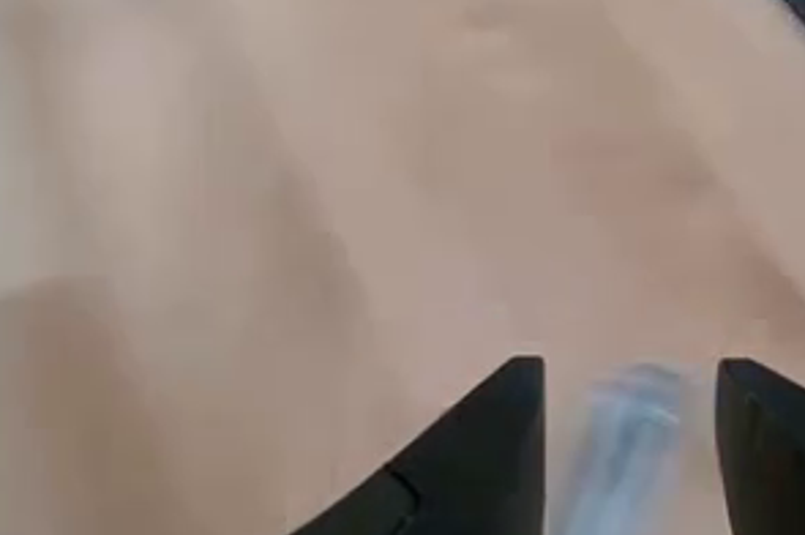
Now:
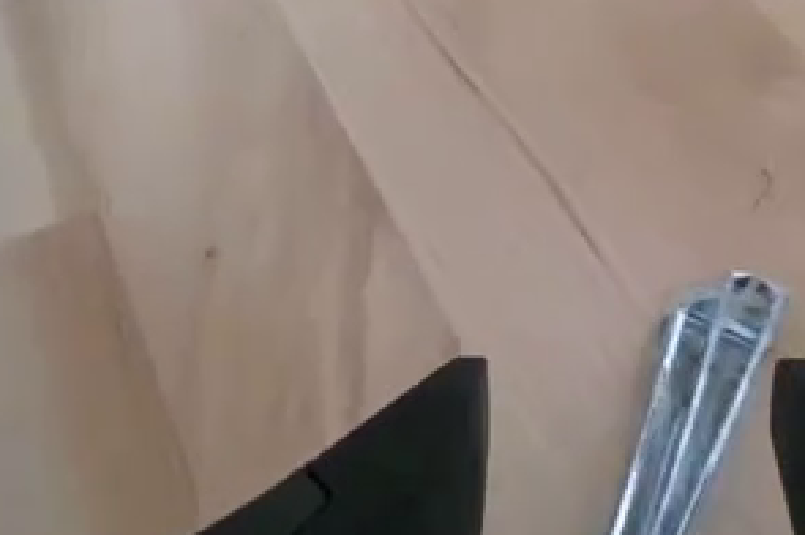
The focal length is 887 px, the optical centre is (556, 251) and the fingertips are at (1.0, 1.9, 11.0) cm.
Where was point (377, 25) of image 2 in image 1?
[357, 120]
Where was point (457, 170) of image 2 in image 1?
[421, 257]
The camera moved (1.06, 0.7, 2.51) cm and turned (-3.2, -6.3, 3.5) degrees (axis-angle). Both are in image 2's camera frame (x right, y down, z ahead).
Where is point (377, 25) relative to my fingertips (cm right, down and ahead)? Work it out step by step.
In image 1: (357, 120)
Lens distortion: small
With the camera's turn undone = (357, 120) rotated by (3.2, 6.3, -3.5) degrees = (447, 81)
Shift in x = 447 - 377 = 70 px
Pixels from centre = 447 - 556 = -109 px
Depth = (focal length * move right - pixels from centre * move ahead) / shift = (887 * 1.06 - (-109) * 2.51) / 70 = (940.22 - (-273.59)) / 70 = 1213.81 / 70 = 17.3 cm
Right of the camera = (x - centre x) * depth / focal length = (377 - 556) * 17.3 / 887 = -3.5 cm
Down from the camera = (y - centre y) * depth / focal length = (25 - 251) * 17.3 / 887 = -4.4 cm
Offset = (right, down, depth) - fingertips = (-3.5, -4.4, 17.3) - (1.0, 1.9, 11.0) = (-4.5, -6.3, 6.3) cm
Between the fingers? no
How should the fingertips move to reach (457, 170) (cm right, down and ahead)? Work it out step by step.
In image 1: (421, 257)
Lens distortion: small
With the camera's turn undone = (421, 257) rotated by (3.2, 6.3, -3.5) degrees = (519, 213)
Shift in x = 519 - 457 = 62 px
Pixels from centre = 519 - 556 = -37 px
Depth = (focal length * move right - pixels from centre * move ahead) / shift = (887 * 1.06 - (-37) * 2.51) / 62 = (940.22 - (-92.87)) / 62 = 1033.09 / 62 = 16.7 cm
Right of the camera = (x - centre x) * depth / focal length = (457 - 556) * 16.7 / 887 = -1.9 cm
Down from the camera = (y - centre y) * depth / focal length = (170 - 251) * 16.7 / 887 = -1.5 cm
Offset = (right, down, depth) - fingertips = (-1.9, -1.5, 16.7) - (1.0, 1.9, 11.0) = (-2.9, -3.4, 5.7) cm
Between the fingers? no
